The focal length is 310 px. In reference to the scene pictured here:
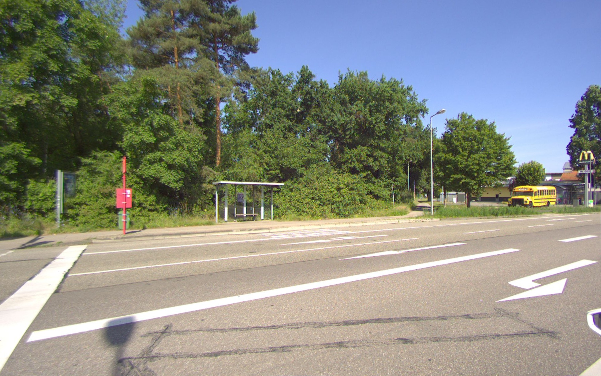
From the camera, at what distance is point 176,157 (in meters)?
16.5

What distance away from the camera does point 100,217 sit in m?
15.0

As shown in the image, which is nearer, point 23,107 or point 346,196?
point 23,107

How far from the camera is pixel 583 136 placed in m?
60.1

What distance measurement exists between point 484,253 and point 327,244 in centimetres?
397

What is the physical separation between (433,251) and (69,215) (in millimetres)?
16496

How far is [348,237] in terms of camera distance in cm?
1060

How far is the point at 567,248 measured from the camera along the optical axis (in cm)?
798

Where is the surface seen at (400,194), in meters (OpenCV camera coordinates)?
(12.42, 0.53, 39.16)

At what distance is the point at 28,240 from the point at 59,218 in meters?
3.60

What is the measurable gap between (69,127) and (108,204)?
35.4 ft

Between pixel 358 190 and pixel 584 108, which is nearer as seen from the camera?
pixel 358 190

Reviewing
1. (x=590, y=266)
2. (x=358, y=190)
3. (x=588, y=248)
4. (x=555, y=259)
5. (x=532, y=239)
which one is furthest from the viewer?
(x=358, y=190)

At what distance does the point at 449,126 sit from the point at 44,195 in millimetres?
32940

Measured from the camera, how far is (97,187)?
51.0 ft

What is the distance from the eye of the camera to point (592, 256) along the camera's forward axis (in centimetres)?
718

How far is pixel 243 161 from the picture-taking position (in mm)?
24517

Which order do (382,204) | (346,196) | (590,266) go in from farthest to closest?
(382,204), (346,196), (590,266)

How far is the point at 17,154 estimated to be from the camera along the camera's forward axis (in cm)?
1543

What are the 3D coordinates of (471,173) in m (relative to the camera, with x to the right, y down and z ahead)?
(16.82, -1.62, 30.76)

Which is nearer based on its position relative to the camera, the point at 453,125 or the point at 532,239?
the point at 532,239

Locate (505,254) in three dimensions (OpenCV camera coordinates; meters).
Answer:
(4.75, 1.44, 7.21)

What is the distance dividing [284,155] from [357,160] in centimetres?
937
